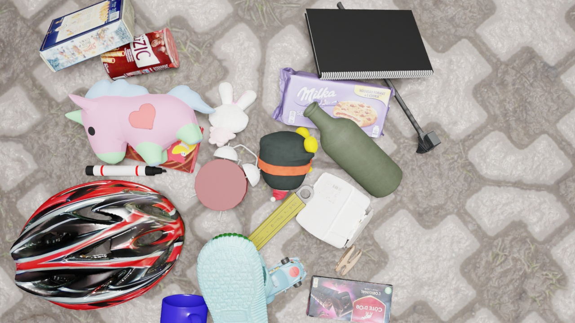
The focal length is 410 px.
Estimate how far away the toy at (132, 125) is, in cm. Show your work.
Edge pixels: (69, 97), (214, 112)
True size across the view ~ 24.9 cm
Size in the image = sqrt((214 - 69)**2 + (112 - 97)**2) = 146 px
Distance from the camera = focal length * true size / size in the image = 410 * 24.9 / 146 = 69.9 cm
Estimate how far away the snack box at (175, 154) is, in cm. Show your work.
Edge pixels: (127, 145), (196, 160)
True size across the view ~ 13.1 cm
Size in the image = sqrt((196 - 127)**2 + (160 - 145)**2) = 71 px
Distance from the camera = focal length * true size / size in the image = 410 * 13.1 / 71 = 75.6 cm
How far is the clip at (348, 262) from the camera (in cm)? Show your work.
Edge pixels: (360, 249), (341, 275)
True size across the view ~ 6.0 cm
Size in the image = sqrt((360 - 341)**2 + (275 - 249)**2) = 32 px
Distance from the camera = focal length * true size / size in the image = 410 * 6.0 / 32 = 76.9 cm
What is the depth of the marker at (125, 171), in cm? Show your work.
Edge pixels: (85, 170), (166, 170)
True size across the view ~ 15.0 cm
Size in the image = 166 - 85 = 81 px
Distance from the camera = focal length * true size / size in the image = 410 * 15.0 / 81 = 75.9 cm
